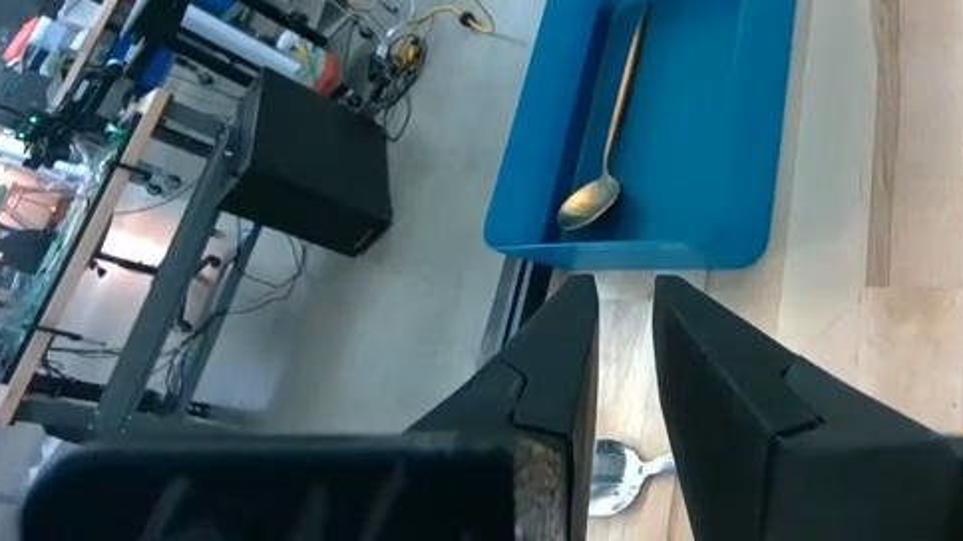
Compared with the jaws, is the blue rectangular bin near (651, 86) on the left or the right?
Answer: right
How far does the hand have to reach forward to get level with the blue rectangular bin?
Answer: 387 millimetres
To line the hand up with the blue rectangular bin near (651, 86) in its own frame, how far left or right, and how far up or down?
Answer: right 52 millimetres and down 38 millimetres
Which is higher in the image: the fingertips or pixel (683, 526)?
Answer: the fingertips
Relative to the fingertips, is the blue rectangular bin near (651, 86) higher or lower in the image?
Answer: higher
